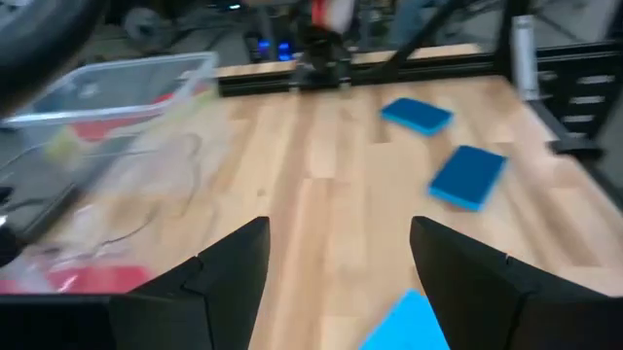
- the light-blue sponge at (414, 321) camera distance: 10.4 inches
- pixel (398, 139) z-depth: 19.6 inches
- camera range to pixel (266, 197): 17.1 inches
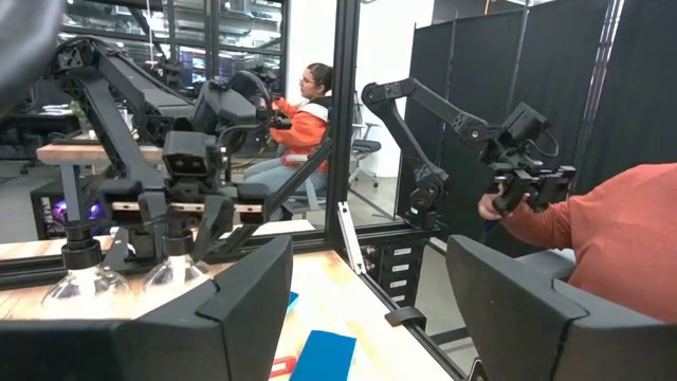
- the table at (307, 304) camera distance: 21.4 inches
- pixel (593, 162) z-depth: 64.4 inches
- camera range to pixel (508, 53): 79.0 inches
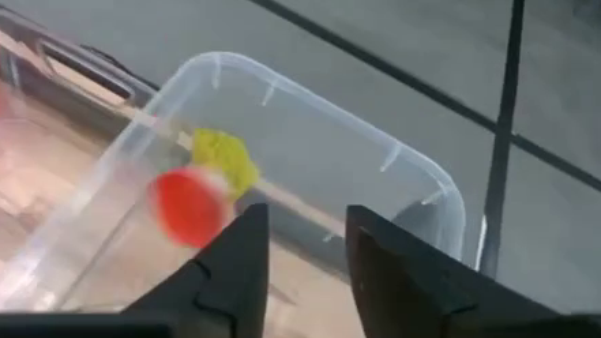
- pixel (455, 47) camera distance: 90.0 inches
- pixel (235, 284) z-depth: 2.6 inches
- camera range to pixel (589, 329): 1.5 inches
